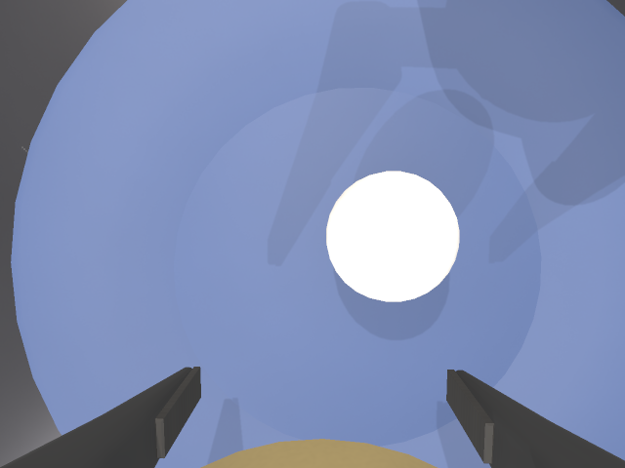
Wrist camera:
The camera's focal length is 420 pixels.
1. Find the distance between the ball near (393,236) and the camera. No need to be exact.
It's roughly 122 mm from the lens.
2. Find the distance between the plate near (246,180) and the camera. No need to be exact.
It's roughly 165 mm from the lens.
3. Find the distance between the spot at pixel (580,312) and the camera. No need to be exact.
It's roughly 165 mm from the lens.
4. Find the distance between the spot at pixel (212,96) and the camera. No need to be exact.
It's roughly 157 mm from the lens.
5. Find the distance between the spot at pixel (326,316) and the camera. No need to be exact.
It's roughly 171 mm from the lens.
6. Find the distance between the spot at pixel (346,372) and the camera. No need to be exact.
It's roughly 174 mm from the lens.
